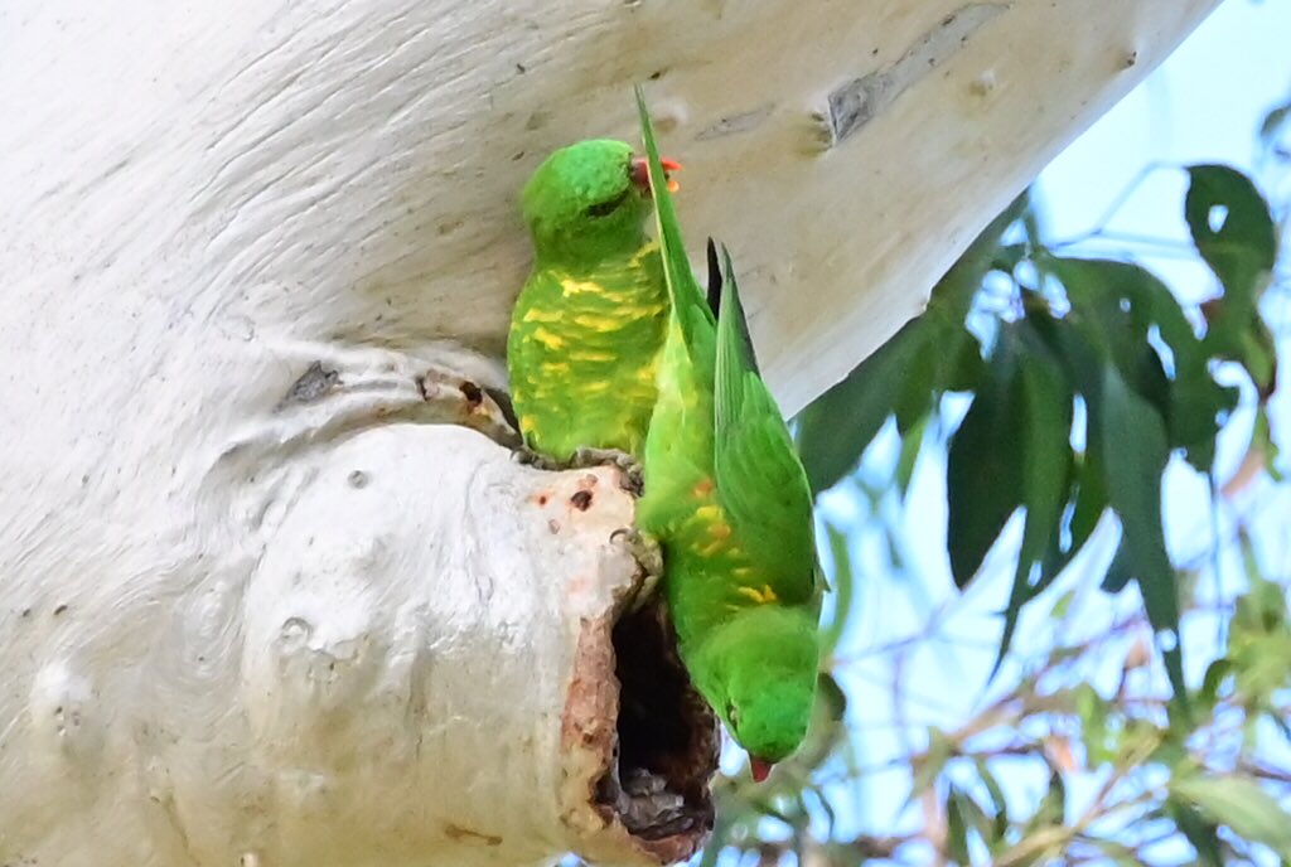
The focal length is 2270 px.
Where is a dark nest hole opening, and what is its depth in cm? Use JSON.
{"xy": [658, 736], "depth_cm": 69.8}
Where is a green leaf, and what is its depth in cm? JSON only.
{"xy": [1039, 470], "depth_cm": 92.1}
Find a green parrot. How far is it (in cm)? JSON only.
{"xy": [730, 505], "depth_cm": 68.3}
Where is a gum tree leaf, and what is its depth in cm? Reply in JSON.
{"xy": [1142, 508], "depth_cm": 88.8}
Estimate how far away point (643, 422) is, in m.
0.718
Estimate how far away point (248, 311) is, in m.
0.654
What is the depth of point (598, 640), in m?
0.633
